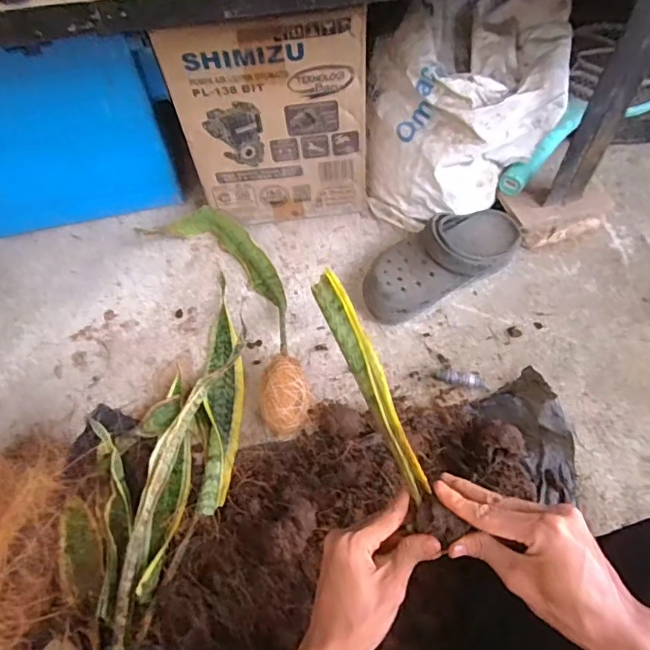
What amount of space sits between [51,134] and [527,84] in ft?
2.057

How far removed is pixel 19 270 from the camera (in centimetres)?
81.3

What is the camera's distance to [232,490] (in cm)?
61.2

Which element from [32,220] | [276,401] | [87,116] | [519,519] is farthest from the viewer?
[32,220]

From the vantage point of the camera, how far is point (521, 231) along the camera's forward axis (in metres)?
0.752

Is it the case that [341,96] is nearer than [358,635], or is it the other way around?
[358,635]

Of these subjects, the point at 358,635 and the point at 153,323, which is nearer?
the point at 358,635

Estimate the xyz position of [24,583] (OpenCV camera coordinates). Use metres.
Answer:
(-0.313, 0.269, 0.550)

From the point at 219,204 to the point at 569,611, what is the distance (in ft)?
2.147

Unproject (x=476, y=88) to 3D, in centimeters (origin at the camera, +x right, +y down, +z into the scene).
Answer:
(18.7, -29.3, 65.4)

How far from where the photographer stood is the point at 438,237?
68.9cm

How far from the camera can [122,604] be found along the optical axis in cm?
56.2

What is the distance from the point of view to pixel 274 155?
0.714 meters

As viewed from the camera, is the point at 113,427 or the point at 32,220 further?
the point at 32,220

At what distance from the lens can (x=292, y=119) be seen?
67.1 cm

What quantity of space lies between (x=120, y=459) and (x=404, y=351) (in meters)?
0.384

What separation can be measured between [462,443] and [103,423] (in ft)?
1.431

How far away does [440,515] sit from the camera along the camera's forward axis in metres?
0.391

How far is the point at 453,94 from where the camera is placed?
2.157ft

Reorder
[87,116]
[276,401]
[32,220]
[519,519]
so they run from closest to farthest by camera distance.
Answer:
1. [519,519]
2. [276,401]
3. [87,116]
4. [32,220]

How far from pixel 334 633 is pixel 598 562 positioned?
0.188 metres

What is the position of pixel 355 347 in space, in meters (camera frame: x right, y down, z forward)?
(0.022, 0.017, 0.391)

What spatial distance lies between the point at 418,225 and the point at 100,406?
50.9 cm
